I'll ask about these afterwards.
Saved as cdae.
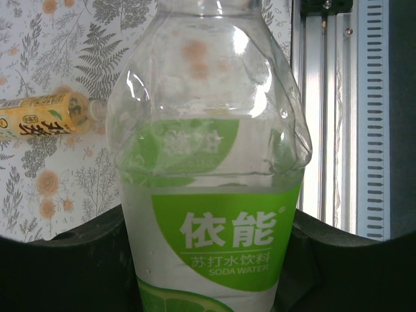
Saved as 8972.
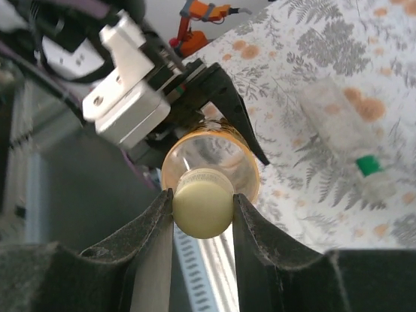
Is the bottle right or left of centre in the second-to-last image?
left
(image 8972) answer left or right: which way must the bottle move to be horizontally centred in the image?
left
